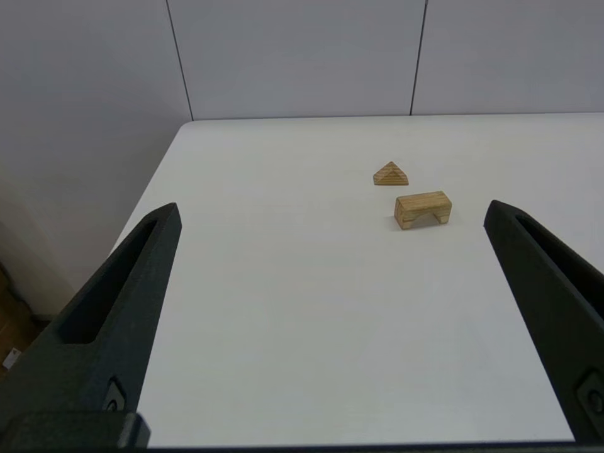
I'd like to know the distance between the small triangular block at 391,174 and the arched block at 422,209.
Answer: 10.3 cm.
depth from camera for the arched block at 422,209
Answer: 47.0 cm.
please estimate depth for the small triangular block at 391,174
Answer: 55.7 cm.
Is point 335,297 farther from the camera than point 345,169?
Answer: Nope.
In this picture, how far from the camera is point 322,250?
Answer: 46.4 cm.
In terms of depth, which comes first from the camera: point 423,246 or point 277,326?
Answer: Point 277,326.
